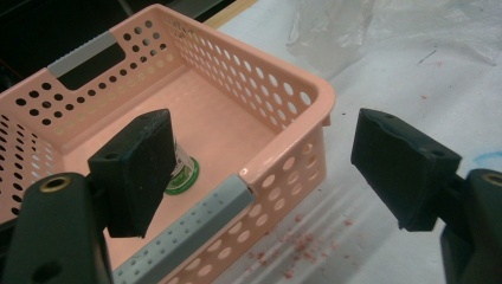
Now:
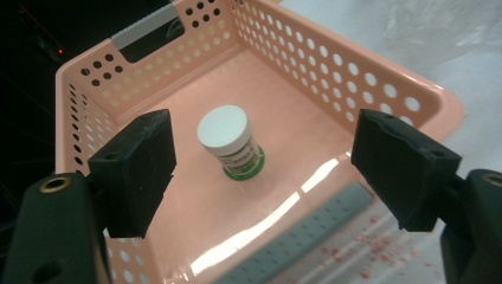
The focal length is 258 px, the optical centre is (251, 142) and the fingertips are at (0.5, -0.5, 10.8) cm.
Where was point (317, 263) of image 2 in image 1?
[244, 269]
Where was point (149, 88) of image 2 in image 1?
[94, 114]
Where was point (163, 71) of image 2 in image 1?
[108, 96]
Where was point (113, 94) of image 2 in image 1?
[54, 122]
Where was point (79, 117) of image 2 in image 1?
[10, 147]
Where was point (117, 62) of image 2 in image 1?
[56, 90]
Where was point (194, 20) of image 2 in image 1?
[134, 45]
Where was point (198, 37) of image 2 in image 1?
[140, 60]
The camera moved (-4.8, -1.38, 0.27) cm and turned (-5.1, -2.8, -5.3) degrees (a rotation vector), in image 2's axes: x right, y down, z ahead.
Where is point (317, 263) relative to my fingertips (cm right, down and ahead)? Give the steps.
Same point in image 1: (244, 269)
Lens distortion: small
Without the rotation = (244, 269) rotated by (5.1, 2.8, 5.3) degrees = (246, 241)
Shift in x = 246 − 317 = -71 px
Pixels from centre = 246 − 251 = -5 px
Depth = (focal length × move right − pixels from centre × move ahead) / shift = (258 × (-4.8) − (-5) × 0.27) / (-71) = (-1238.4 − (-1.35)) / (-71) = -1237.05 / (-71) = 17.4 cm
Right of the camera = (x − centre x) × depth / focal length = (317 − 251) × 17.4 / 258 = 4.5 cm
Down from the camera = (y − centre y) × depth / focal length = (263 − 142) × 17.4 / 258 = 8.2 cm
From the fingertips = (right, down, depth) − fingertips = (4.5, 8.2, 17.4) − (0.5, -0.5, 10.8) = (4.0, 8.7, 6.6) cm
If I closed now, would that point be between the fingertips? no
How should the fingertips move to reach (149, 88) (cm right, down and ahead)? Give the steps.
Same point in image 1: (94, 114)
Lens distortion: small
Without the rotation = (94, 114) rotated by (5.1, 2.8, 5.3) degrees = (113, 78)
Shift in x = 113 − 149 = -36 px
Pixels from centre = 113 − 251 = -138 px
Depth = (focal length × move right − pixels from centre × move ahead) / shift = (258 × (-4.8) − (-138) × 0.27) / (-36) = (-1238.4 − (-37.26)) / (-36) = -1201.14 / (-36) = 33.4 cm
Right of the camera = (x − centre x) × depth / focal length = (149 − 251) × 33.4 / 258 = -13.2 cm
Down from the camera = (y − centre y) × depth / focal length = (88 − 142) × 33.4 / 258 = -7.0 cm
From the fingertips = (right, down, depth) − fingertips = (-13.2, -7.0, 33.4) − (0.5, -0.5, 10.8) = (-13.7, -6.5, 22.6) cm
If I closed now, would that point be between the fingertips? no
